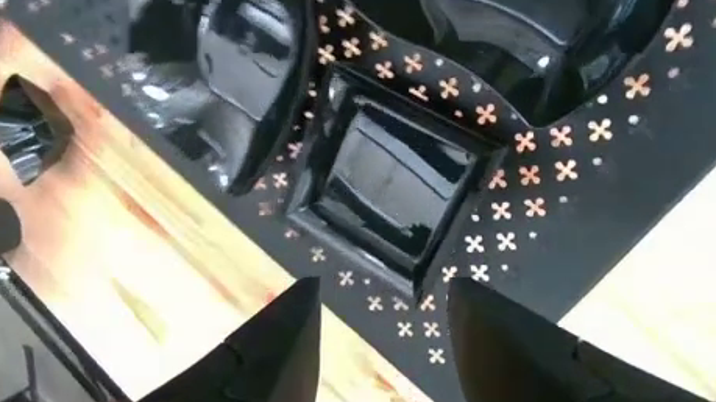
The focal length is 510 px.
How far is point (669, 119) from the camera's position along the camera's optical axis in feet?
0.488

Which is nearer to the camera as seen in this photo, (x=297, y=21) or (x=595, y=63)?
(x=595, y=63)

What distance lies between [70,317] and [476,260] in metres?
0.564

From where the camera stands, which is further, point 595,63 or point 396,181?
point 396,181

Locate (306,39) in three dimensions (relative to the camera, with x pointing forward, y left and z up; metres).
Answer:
(0.178, 0.018, 0.056)

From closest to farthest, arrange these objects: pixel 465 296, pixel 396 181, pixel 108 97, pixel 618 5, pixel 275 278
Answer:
pixel 465 296, pixel 618 5, pixel 396 181, pixel 108 97, pixel 275 278

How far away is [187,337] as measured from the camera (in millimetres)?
496

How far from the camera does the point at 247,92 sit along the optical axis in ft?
0.631

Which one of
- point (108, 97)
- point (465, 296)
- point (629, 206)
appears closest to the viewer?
point (465, 296)

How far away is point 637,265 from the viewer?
301 mm

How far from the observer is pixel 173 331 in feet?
1.653

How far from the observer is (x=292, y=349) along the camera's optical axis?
7.3cm

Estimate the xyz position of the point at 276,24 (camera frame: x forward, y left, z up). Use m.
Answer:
(0.181, 0.029, 0.063)

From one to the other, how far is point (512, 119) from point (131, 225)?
0.435m

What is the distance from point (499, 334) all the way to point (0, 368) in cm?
327.7

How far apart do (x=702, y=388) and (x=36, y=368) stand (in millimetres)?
2925

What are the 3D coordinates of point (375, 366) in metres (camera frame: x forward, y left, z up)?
(0.401, -0.013, -0.132)

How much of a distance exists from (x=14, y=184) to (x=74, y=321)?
17.5 centimetres

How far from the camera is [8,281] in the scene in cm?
63.0

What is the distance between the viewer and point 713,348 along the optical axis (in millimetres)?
291

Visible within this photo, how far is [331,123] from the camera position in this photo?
18.5 centimetres

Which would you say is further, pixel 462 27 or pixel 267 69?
pixel 267 69

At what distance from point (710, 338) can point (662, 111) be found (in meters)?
0.209
